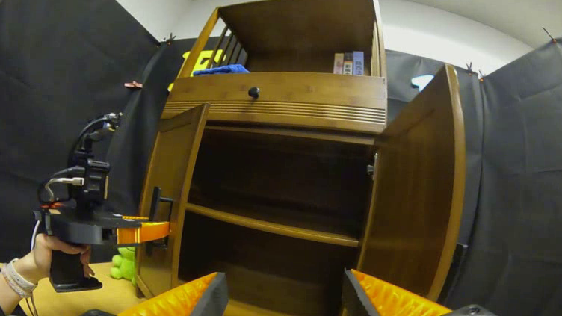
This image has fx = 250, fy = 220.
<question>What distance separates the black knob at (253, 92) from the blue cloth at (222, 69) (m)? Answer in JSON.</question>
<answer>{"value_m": 0.208}</answer>
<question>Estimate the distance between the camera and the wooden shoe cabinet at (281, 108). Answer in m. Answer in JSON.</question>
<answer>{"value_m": 0.512}</answer>
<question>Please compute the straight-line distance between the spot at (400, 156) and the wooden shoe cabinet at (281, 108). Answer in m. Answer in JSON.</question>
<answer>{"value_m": 0.302}</answer>
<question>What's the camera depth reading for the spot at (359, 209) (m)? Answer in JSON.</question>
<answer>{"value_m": 0.750}</answer>
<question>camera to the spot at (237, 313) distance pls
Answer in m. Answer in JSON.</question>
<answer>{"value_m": 0.476}</answer>
